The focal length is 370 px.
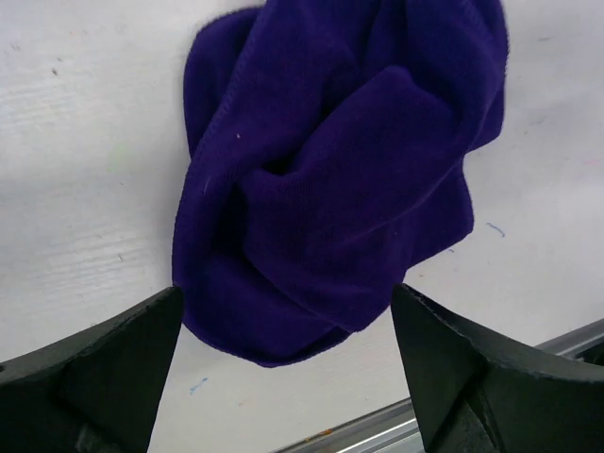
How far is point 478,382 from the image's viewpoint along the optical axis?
0.078 m

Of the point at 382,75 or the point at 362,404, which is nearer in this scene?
the point at 382,75

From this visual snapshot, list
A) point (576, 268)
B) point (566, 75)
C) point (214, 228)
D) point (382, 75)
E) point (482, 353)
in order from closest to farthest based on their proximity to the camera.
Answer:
point (482, 353) → point (382, 75) → point (214, 228) → point (566, 75) → point (576, 268)

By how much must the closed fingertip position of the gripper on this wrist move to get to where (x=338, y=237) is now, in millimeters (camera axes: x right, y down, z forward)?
(23, -21, 36)

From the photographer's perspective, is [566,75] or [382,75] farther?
[566,75]

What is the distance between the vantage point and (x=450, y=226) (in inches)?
10.16

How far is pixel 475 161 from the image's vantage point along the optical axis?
268 millimetres

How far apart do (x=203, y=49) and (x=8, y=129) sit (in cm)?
10.4

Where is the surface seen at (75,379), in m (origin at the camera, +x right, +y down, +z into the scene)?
(-0.049, 0.032, 0.077)

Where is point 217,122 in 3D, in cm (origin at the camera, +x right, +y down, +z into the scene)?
(-4.3, -5.0, 17.2)

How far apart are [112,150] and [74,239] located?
0.054 m

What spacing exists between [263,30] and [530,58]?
203mm

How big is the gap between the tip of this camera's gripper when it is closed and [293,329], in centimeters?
9.6

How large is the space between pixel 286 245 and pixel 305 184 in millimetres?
34

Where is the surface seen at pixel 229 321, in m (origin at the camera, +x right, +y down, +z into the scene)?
(-0.048, 0.056, 0.223)

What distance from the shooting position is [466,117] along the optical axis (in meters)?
0.169

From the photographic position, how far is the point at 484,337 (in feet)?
0.299

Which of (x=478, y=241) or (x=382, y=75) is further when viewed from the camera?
(x=478, y=241)

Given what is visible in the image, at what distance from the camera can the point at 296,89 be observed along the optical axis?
17.0cm

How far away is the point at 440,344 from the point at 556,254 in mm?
289

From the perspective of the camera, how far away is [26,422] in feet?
0.209

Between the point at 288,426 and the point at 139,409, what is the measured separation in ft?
0.680

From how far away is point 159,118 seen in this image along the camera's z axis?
198 millimetres

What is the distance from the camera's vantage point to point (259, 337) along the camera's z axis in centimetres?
23.2

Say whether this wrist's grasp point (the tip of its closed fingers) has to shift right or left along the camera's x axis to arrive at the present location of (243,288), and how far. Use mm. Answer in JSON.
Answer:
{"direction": "left", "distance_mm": 30}

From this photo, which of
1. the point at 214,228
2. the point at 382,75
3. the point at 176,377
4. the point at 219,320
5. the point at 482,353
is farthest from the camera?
the point at 176,377

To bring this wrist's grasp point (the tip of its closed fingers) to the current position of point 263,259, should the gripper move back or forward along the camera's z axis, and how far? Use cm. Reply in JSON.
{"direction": "forward", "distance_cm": 4.3}
